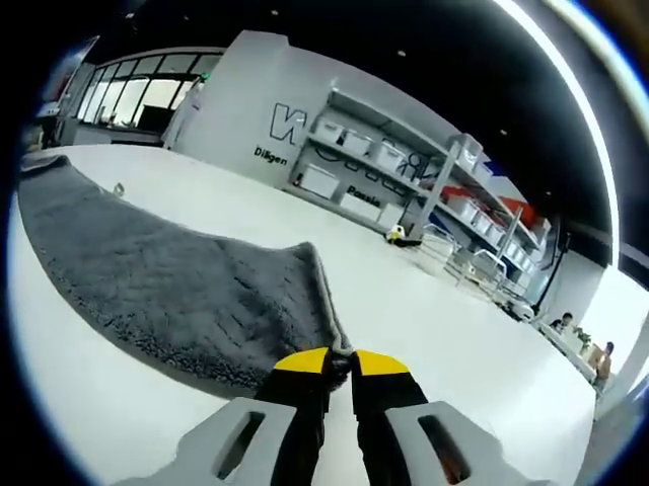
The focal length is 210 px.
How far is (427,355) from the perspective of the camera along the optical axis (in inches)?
8.14

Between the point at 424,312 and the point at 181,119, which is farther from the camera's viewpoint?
the point at 181,119

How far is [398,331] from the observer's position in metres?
0.23

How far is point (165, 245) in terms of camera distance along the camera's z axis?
0.16 meters

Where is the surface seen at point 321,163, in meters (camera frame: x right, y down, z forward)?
(-0.192, -1.103, 2.501)

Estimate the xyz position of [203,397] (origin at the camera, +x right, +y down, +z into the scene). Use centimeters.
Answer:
(-6.9, 7.5, 7.6)

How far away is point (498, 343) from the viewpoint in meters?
0.33

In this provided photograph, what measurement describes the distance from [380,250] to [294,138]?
2.31m

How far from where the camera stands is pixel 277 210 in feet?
1.77

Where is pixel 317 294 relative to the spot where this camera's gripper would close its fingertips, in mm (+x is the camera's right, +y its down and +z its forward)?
(-27, -22, 44)

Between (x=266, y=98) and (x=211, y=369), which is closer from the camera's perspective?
(x=211, y=369)

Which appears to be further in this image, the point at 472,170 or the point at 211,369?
the point at 472,170

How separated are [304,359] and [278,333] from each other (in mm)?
49

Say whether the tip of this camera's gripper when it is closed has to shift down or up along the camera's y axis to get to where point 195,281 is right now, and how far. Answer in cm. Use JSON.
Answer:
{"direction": "up", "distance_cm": 3.2}

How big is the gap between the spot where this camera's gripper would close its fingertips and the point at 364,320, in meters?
0.10

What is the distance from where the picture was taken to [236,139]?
2.20 m

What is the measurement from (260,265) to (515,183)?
14.854 ft

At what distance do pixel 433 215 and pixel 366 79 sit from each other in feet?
7.09

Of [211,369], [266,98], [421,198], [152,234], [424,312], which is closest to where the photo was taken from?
[211,369]

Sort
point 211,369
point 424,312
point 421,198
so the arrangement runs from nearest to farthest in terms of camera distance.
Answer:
point 211,369 < point 424,312 < point 421,198

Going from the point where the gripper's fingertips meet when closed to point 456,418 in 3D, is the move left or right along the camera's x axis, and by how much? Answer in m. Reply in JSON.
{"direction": "right", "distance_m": 0.032}

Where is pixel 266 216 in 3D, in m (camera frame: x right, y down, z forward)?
(-0.152, -0.077, 0.437)

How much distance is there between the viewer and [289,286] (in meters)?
0.17

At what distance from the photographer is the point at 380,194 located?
8.891ft

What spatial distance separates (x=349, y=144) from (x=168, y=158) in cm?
181.9

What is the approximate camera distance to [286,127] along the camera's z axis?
7.500ft

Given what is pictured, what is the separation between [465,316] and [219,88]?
3.19 m
